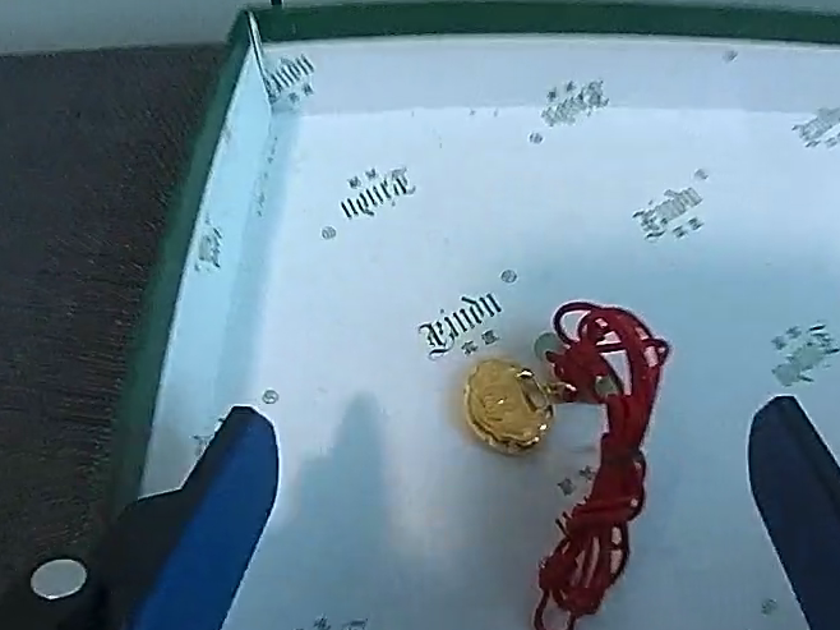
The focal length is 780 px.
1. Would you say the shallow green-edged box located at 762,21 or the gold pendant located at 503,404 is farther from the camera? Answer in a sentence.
When the shallow green-edged box located at 762,21 and the gold pendant located at 503,404 are compared by camera distance, the farther is the shallow green-edged box.
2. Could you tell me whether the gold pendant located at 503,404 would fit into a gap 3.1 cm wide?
Yes.
